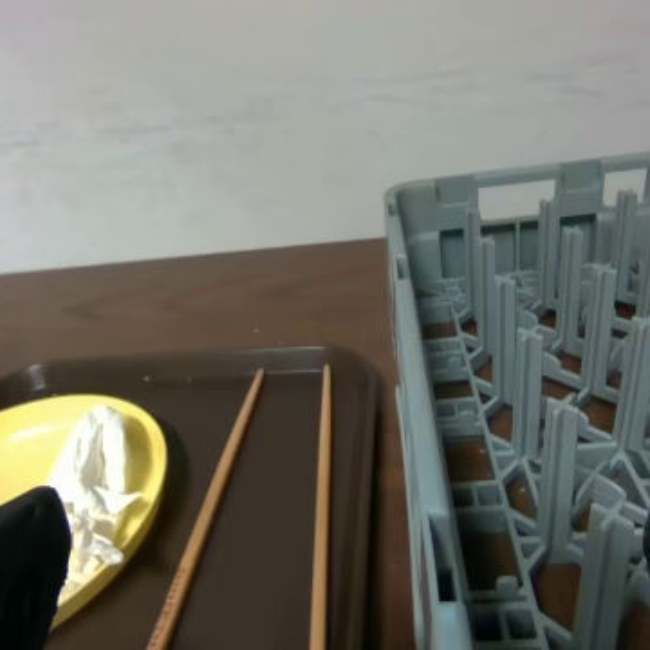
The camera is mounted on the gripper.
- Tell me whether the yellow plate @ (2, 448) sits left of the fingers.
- yes
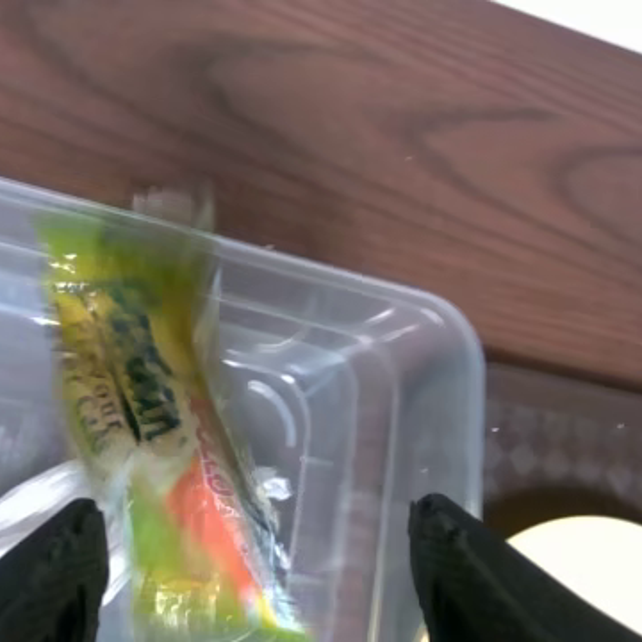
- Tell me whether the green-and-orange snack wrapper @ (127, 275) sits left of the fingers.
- yes
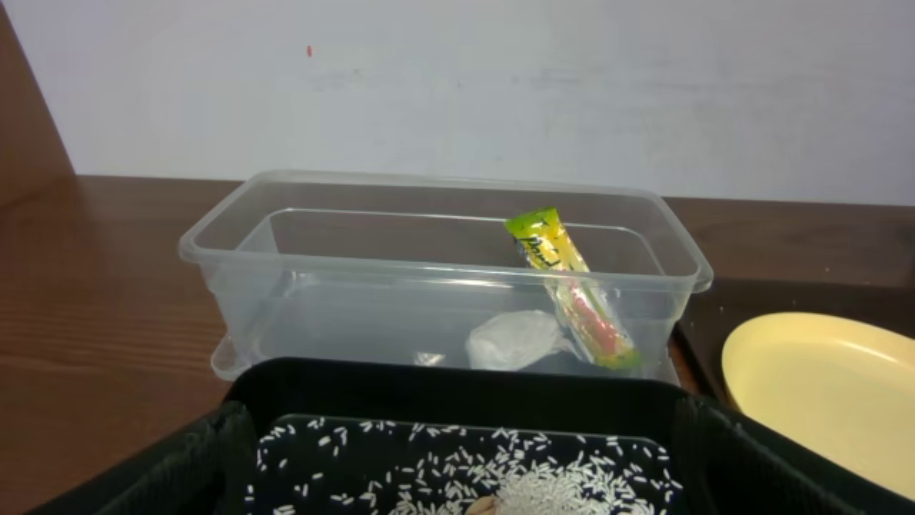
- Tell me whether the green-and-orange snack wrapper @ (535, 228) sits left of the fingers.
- no
